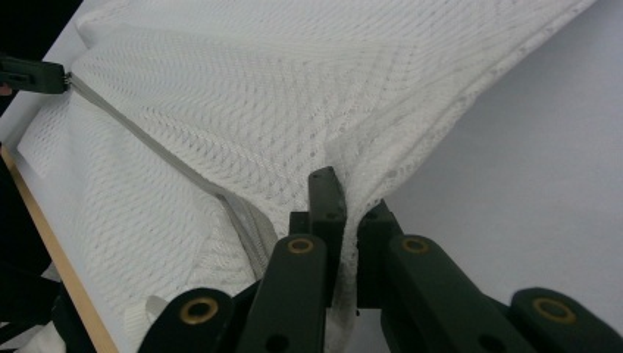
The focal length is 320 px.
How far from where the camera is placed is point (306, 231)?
86 mm

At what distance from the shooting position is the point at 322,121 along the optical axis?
0.15 metres

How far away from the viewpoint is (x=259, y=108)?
17.6 centimetres

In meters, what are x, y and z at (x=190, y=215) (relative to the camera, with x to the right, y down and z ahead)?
(-0.068, 0.022, 0.179)

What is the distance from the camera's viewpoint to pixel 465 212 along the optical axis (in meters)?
0.12

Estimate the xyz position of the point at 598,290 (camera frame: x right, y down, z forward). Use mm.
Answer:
(86, 34, 95)

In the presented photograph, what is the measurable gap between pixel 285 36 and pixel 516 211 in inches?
6.16

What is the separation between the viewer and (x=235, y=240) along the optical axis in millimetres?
155

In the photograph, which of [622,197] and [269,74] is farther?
[269,74]

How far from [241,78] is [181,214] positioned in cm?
8.7

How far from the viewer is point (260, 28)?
212 millimetres

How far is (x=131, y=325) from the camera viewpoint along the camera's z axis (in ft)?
0.57

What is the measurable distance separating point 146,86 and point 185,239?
5.32 inches

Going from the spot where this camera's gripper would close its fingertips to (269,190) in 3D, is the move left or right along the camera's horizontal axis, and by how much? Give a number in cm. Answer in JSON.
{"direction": "left", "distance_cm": 2.8}

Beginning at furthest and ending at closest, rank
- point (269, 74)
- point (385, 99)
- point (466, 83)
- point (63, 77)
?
point (63, 77) → point (269, 74) → point (385, 99) → point (466, 83)

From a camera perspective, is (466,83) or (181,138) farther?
(181,138)

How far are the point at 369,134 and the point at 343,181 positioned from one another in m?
0.02

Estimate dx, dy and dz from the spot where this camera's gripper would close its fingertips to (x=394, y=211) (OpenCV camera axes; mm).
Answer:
(25, 8, 17)

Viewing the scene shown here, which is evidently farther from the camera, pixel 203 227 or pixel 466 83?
pixel 203 227

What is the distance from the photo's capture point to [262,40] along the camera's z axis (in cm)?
20.2

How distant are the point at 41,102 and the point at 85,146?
0.507ft

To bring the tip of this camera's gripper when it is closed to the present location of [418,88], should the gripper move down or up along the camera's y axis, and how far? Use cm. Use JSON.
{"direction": "up", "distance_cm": 3.9}

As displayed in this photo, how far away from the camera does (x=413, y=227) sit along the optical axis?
12.6 cm

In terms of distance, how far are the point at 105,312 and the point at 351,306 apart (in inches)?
6.95

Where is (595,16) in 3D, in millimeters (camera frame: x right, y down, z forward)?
(100, -56, 112)

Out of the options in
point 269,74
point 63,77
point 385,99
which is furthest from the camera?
point 63,77

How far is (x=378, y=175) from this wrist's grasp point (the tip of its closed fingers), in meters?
0.03
